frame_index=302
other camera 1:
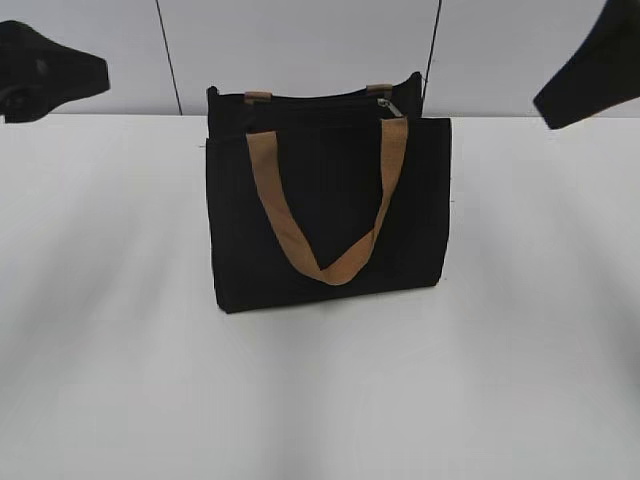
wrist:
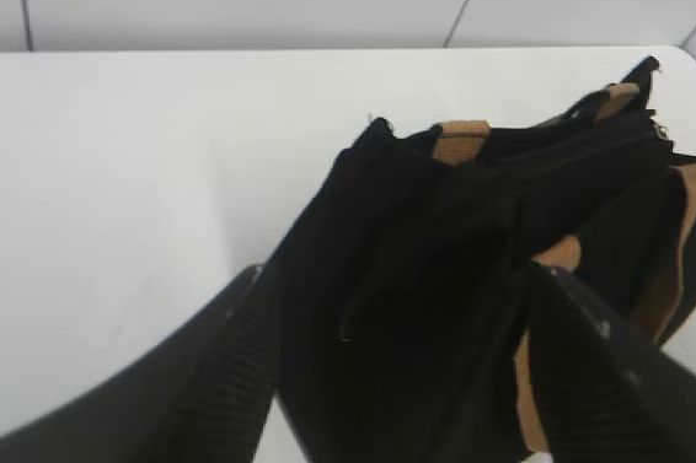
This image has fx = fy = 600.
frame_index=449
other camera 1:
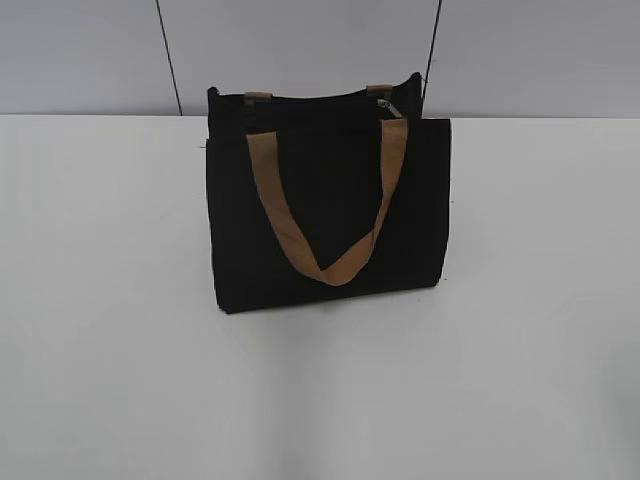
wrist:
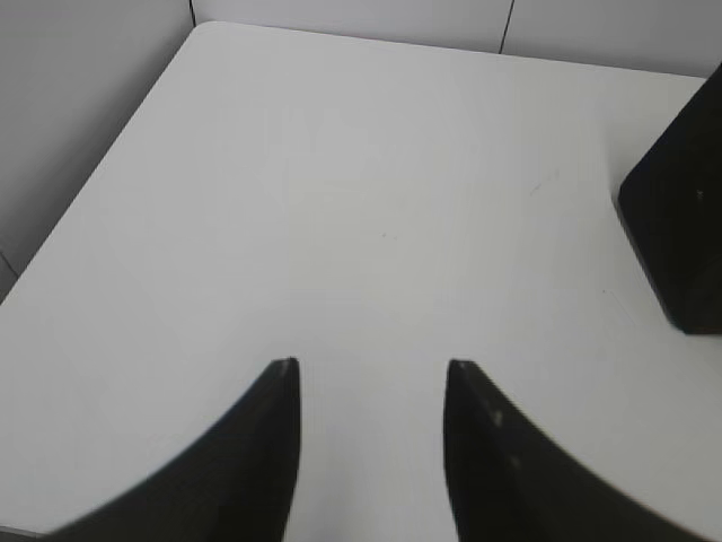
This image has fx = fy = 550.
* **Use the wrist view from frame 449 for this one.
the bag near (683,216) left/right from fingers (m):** right by 0.23
